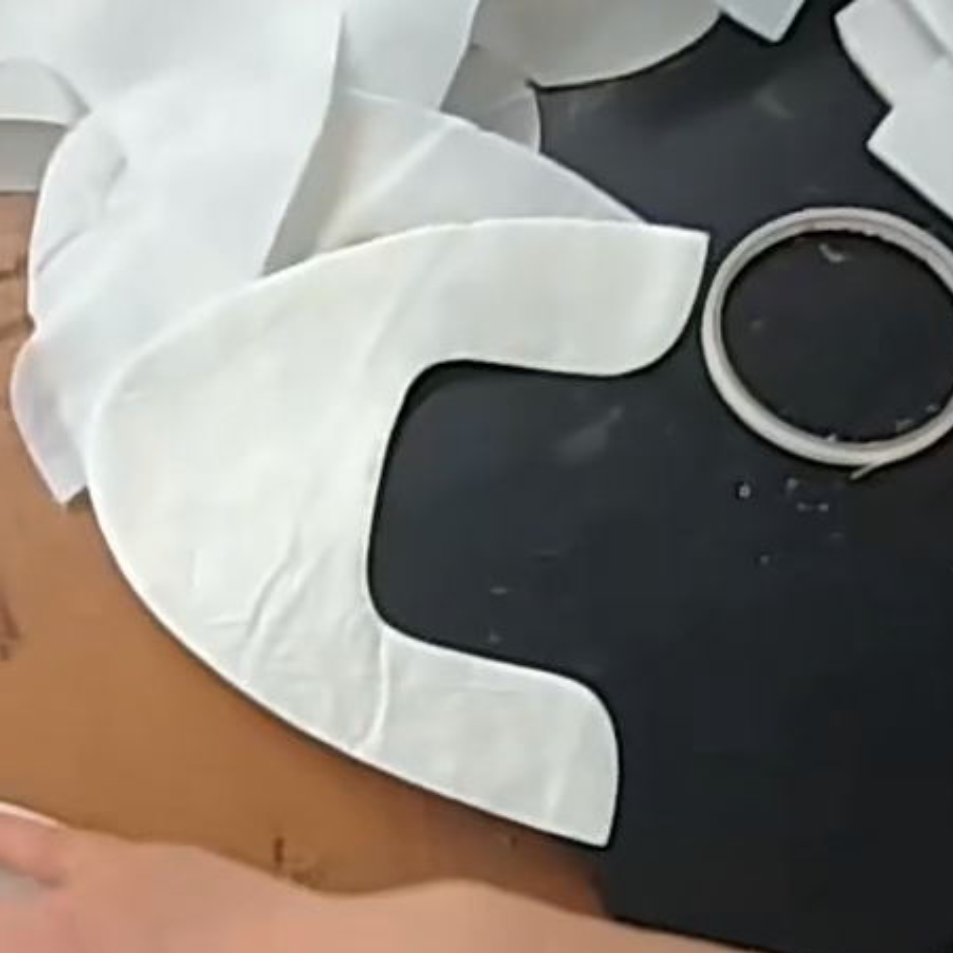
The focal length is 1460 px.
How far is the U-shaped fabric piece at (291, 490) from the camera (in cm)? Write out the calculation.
Edges: (558, 217), (562, 838)
Physical size ≈ 18.6 cm
Apparent size = √((562 − 558)² + (838 − 217)²) = 621 px
Distance = focal length × physical size ÷ apparent size = 1460 × 18.6 ÷ 621 = 43.7 cm
